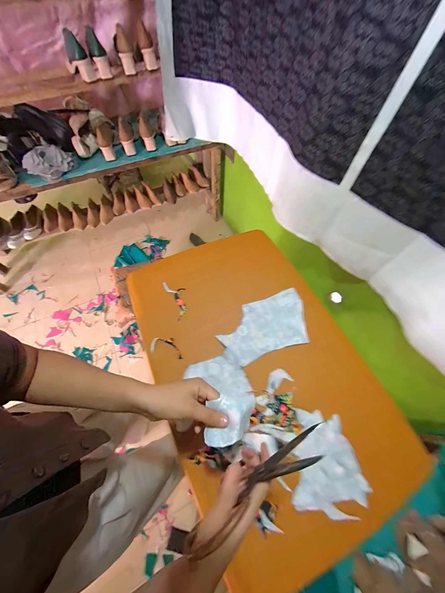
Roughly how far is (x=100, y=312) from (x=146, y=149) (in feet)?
3.101

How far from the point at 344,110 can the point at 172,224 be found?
136.6 centimetres

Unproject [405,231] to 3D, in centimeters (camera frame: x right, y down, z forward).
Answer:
(48.4, -17.2, 55.9)

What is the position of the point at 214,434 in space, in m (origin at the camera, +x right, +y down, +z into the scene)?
(-0.010, 0.182, 0.278)

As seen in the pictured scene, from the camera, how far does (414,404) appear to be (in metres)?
0.736

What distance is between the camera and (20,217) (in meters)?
1.247

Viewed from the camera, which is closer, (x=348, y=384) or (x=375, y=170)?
(x=375, y=170)

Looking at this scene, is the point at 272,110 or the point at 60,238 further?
the point at 60,238

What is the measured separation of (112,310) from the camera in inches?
51.15

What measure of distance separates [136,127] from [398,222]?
1179mm

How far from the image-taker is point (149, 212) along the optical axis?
1637 millimetres

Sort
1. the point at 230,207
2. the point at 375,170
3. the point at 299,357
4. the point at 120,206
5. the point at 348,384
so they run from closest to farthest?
the point at 375,170 < the point at 348,384 < the point at 299,357 < the point at 120,206 < the point at 230,207

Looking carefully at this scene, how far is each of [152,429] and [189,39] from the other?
1672 mm

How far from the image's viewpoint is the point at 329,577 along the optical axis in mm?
429

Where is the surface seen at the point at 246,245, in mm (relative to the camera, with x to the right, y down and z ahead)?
(86, -184, 758)

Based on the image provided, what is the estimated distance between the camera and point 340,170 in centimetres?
58.8

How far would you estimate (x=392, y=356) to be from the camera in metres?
0.771

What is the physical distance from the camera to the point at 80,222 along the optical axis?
1.302 meters

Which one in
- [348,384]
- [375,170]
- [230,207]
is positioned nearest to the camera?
[375,170]

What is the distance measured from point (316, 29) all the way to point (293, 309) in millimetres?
668

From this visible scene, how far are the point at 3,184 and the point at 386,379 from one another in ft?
5.778

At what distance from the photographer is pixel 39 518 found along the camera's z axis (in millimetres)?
208

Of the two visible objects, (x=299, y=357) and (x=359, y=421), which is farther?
(x=299, y=357)
